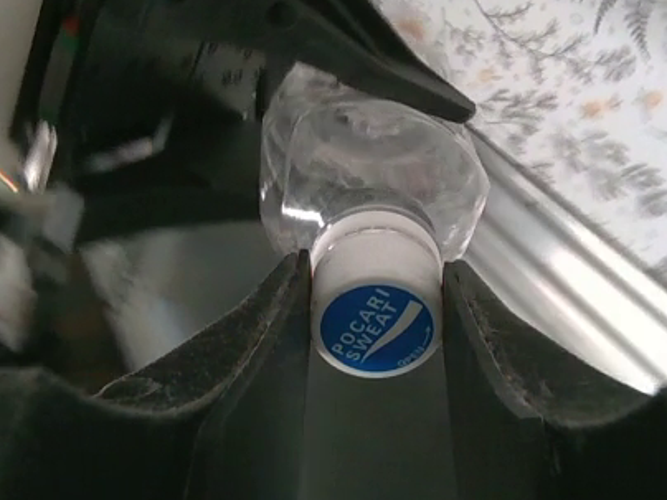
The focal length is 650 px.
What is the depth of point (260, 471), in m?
0.085
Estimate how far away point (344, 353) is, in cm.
13.6
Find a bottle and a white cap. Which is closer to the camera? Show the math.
Bottle: at (373, 183), depth ≈ 16.3 cm
White cap: at (377, 261), depth ≈ 13.4 cm
Depths: 13.4 < 16.3
Answer: white cap
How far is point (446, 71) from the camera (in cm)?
53.9
